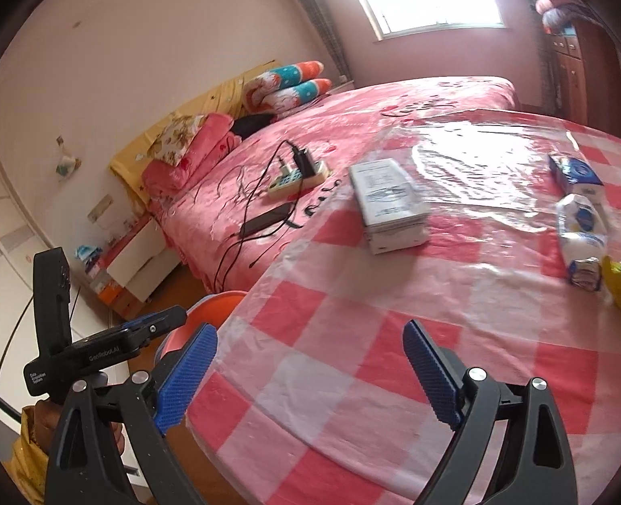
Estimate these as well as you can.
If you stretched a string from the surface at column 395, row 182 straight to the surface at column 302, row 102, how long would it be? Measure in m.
Estimated: 1.954 metres.

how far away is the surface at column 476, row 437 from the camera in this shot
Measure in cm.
Around 3.9 centimetres.

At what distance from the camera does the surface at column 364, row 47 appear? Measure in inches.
Its depth is about 79.7 inches.

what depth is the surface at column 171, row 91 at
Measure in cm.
154.1 centimetres from the camera.

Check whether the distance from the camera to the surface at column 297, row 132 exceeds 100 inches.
No

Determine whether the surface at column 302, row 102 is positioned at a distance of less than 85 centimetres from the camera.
No

